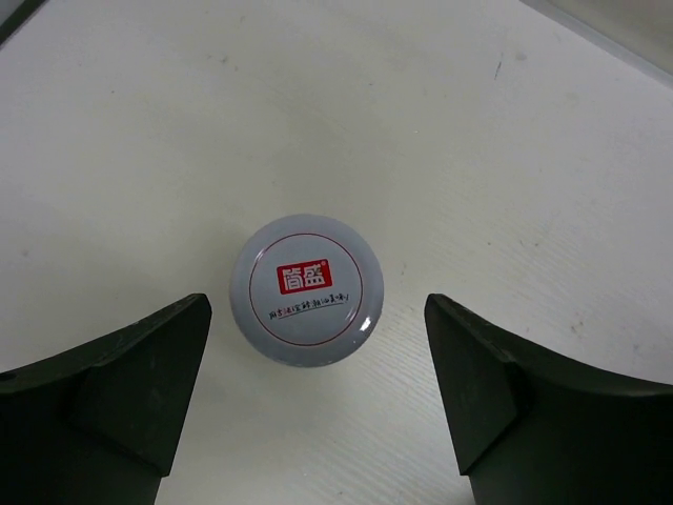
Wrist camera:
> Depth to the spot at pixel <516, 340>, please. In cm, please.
Estimated at 9.8 centimetres.
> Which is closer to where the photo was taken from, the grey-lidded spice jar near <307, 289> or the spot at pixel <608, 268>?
That's the grey-lidded spice jar near <307, 289>.
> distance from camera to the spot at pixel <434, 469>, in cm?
Somewhere near 24.0 centimetres.
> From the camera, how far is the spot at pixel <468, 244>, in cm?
Its depth is about 27.0 centimetres.
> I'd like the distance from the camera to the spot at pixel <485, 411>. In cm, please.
Depth: 9.6 centimetres.
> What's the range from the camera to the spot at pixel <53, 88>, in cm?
About 26.6 centimetres.
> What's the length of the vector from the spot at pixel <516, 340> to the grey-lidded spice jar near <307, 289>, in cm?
They're about 8.2 centimetres apart.
